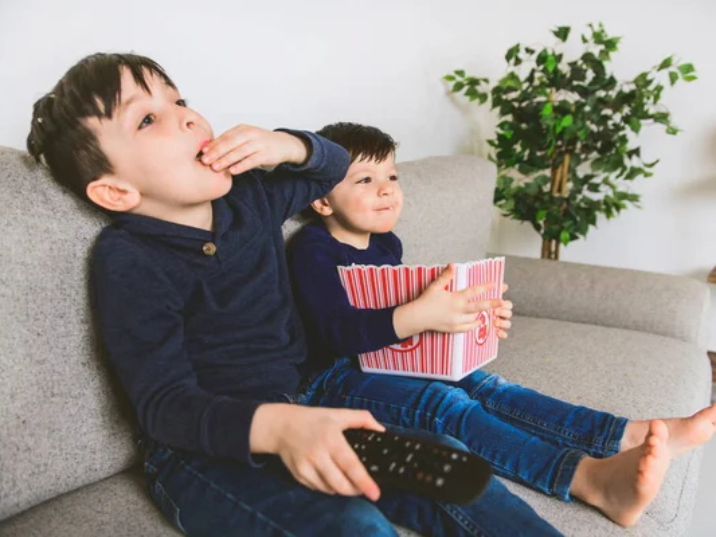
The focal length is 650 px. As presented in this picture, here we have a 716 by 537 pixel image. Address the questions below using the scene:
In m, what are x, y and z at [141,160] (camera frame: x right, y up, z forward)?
(-0.30, 0.15, 0.89)

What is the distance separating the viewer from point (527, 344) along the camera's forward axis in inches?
62.1

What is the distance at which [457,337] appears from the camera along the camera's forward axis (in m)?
1.07

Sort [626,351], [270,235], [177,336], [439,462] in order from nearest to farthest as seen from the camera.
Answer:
[439,462] < [177,336] < [270,235] < [626,351]

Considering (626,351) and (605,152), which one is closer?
(626,351)

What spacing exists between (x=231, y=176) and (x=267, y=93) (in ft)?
2.07

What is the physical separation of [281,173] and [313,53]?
2.25ft

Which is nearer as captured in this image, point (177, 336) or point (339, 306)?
point (177, 336)

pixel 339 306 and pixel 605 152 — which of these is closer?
pixel 339 306

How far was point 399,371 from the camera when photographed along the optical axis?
114 centimetres

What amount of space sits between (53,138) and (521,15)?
229 cm

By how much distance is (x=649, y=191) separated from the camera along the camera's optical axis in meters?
2.57

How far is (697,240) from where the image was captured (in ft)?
8.27

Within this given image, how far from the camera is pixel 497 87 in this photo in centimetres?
220

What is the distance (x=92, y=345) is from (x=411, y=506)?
0.50 meters

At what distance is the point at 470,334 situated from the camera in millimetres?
1095

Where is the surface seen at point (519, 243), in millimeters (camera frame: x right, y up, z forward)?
(734, 113, 2935)

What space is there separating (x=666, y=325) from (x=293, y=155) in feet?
3.80

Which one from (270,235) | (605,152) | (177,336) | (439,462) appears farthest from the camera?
(605,152)

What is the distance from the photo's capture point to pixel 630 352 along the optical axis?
5.03 feet

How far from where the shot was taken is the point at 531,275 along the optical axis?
73.3 inches

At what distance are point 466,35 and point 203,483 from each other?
6.94ft

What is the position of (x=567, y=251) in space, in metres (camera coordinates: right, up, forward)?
(0.91, 0.07, 2.79)
